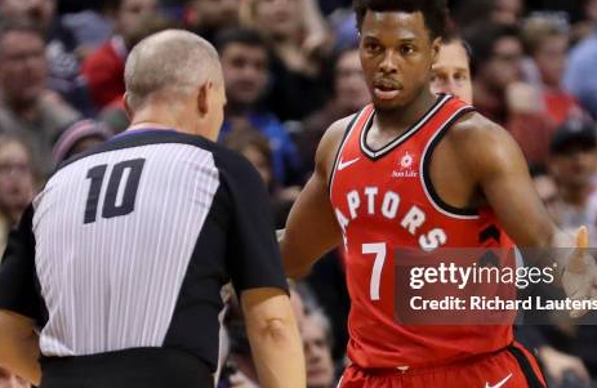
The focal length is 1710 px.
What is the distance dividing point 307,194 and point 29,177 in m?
3.15

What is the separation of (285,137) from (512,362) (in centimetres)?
483

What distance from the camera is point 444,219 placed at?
5.20 metres

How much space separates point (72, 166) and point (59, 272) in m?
0.31

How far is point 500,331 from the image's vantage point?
209 inches

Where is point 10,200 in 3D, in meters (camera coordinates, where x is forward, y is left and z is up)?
(8.45, 1.42, -0.03)

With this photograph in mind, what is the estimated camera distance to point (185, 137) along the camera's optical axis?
461 centimetres

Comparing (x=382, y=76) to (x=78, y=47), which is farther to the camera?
(x=78, y=47)

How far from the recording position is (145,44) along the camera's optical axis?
15.5ft

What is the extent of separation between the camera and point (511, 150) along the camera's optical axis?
5.10m

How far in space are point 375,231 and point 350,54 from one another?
502 centimetres

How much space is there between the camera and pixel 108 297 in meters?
4.42

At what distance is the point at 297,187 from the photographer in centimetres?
963

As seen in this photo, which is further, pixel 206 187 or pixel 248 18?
pixel 248 18

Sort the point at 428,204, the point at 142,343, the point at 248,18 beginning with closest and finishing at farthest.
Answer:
the point at 142,343
the point at 428,204
the point at 248,18

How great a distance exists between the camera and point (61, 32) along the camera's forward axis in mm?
11420

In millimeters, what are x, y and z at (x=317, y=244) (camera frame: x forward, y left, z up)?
(5757, -65, -169)

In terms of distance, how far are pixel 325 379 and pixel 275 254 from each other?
9.82 ft

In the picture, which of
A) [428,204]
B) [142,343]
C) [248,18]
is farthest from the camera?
[248,18]

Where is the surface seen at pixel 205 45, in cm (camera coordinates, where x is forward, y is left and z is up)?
(473, 26, 41)

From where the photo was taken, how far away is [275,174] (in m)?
9.55

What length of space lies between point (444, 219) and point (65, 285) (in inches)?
50.3

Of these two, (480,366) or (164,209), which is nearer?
(164,209)
